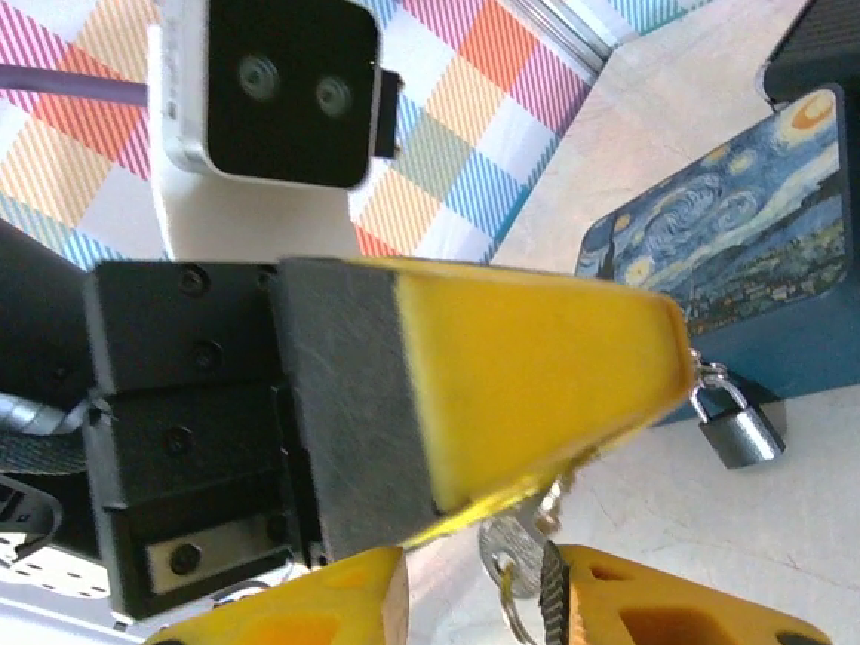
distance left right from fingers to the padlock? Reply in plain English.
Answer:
The off-center distance of the padlock from the gripper centerline is 5.3 inches to the right.
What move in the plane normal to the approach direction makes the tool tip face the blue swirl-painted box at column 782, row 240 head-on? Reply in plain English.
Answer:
You point straight at the blue swirl-painted box after moving 5.4 inches to the right and 0.2 inches up.
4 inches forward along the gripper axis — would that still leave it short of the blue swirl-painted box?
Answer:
Yep
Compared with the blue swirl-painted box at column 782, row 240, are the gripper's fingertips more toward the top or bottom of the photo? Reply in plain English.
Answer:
The gripper's fingertips are nearer the bottom of the photo than the blue swirl-painted box at column 782, row 240.
